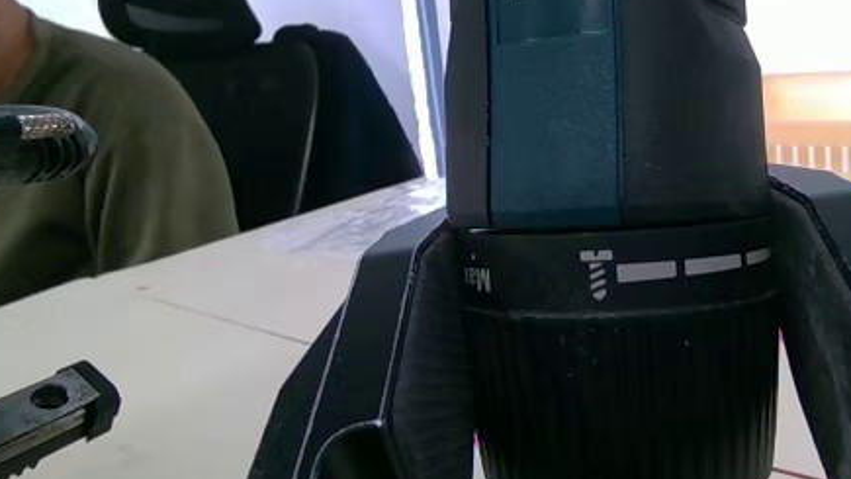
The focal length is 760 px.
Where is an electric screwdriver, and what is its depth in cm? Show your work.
Position in the image: (607, 163)
Edge pixels: (448, 129), (761, 108)
Span in the image = √((761 − 448)² + (129 − 108)²) = 314 px
Physical span ≈ 3.5 cm
Depth = focal length × physical span / span in the image = 760 × 3.5 / 314 = 8.5 cm
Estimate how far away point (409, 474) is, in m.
0.063
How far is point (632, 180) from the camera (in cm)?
7.9
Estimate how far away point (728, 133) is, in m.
0.081
